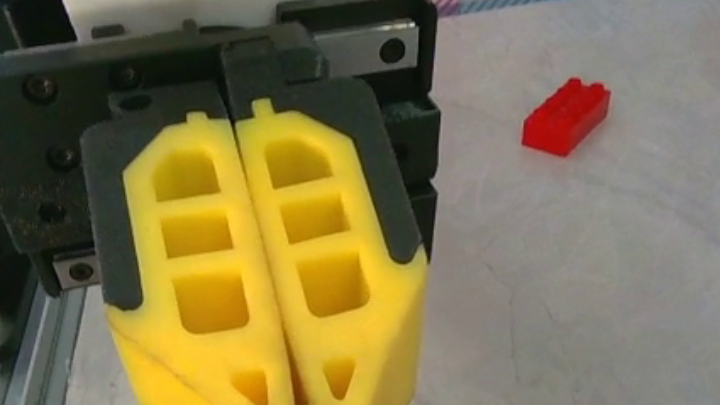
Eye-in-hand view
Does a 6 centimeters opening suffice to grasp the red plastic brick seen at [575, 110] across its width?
yes

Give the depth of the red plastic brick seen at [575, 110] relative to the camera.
approximately 0.433 meters

